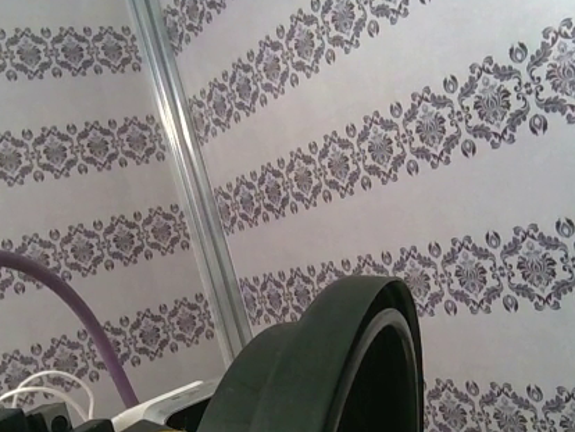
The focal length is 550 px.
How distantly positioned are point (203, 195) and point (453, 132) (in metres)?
0.409

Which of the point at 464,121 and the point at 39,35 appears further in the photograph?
the point at 39,35

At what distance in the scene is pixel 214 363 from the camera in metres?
0.782

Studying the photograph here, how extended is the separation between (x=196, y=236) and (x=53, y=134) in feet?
0.798

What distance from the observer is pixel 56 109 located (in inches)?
28.35

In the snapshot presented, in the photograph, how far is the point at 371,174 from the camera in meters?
0.570

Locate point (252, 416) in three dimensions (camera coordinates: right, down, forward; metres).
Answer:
(-0.005, 0.027, 0.072)

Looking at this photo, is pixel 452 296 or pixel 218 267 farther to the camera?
pixel 218 267

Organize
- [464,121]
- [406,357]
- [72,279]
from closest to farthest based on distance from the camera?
[406,357]
[464,121]
[72,279]

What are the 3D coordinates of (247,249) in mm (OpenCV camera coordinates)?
(-56, 47, 761)

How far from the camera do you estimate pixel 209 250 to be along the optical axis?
793 millimetres

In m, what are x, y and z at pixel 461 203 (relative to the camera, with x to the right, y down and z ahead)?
(0.151, -0.010, 0.498)

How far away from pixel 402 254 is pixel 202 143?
0.370 meters

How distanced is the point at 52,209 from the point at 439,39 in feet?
1.639

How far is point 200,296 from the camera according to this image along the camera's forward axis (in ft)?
2.589

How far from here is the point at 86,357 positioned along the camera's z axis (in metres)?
0.676

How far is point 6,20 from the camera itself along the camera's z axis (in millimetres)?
703

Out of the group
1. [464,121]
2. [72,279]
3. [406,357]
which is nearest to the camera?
[406,357]

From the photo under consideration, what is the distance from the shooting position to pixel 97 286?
27.69 inches

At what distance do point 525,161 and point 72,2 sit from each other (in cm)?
63.7

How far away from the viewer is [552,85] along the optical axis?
0.425 metres

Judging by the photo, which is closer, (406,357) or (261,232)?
(406,357)

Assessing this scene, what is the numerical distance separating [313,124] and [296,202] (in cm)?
9.8
